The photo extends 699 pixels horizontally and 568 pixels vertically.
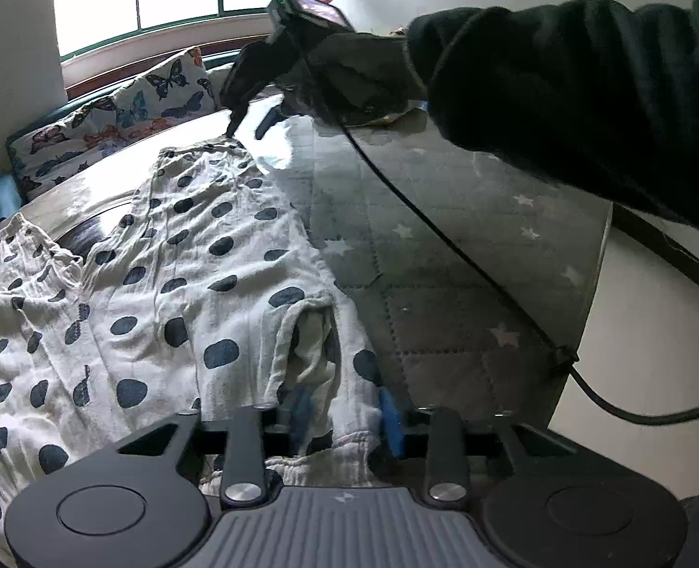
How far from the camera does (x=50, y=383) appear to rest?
16.7 cm

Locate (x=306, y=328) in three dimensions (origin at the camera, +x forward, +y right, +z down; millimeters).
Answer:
(206, -26, 26)

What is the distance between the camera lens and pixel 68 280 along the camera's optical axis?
0.781ft

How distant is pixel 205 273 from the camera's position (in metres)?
0.254

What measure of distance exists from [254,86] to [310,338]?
0.933 ft

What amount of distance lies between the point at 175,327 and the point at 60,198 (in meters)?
0.398

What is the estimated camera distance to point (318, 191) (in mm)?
340

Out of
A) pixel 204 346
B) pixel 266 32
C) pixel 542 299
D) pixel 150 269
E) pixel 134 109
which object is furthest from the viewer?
pixel 266 32

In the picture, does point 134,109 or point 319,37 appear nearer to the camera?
point 319,37

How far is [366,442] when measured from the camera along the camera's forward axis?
0.142m

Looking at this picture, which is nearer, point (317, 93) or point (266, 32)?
point (317, 93)

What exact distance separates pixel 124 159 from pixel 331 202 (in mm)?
400

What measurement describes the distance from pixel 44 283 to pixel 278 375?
274 millimetres

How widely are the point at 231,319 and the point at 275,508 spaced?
171 millimetres

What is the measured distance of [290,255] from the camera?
0.850 ft

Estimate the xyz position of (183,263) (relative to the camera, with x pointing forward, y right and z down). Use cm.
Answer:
(26.5, -13.5, -1.9)

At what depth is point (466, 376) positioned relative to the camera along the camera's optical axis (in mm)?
183

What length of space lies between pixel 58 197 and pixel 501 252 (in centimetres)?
58.5

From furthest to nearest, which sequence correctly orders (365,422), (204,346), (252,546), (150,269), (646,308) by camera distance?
(646,308)
(150,269)
(204,346)
(365,422)
(252,546)

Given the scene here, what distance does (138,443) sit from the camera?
2.71 inches

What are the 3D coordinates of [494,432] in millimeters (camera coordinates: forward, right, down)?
(79, 37, 37)

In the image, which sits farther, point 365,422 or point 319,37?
point 319,37

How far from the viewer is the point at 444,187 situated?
1.152 feet
